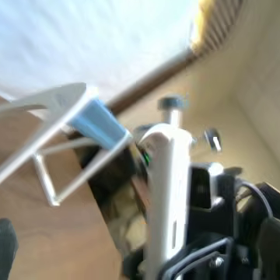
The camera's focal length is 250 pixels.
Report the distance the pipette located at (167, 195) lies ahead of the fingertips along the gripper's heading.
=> 8.3 centimeters
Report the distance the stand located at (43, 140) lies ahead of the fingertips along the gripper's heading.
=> 29.2 centimeters
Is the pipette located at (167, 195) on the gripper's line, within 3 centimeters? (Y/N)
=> N
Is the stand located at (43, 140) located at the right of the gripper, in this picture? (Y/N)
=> N
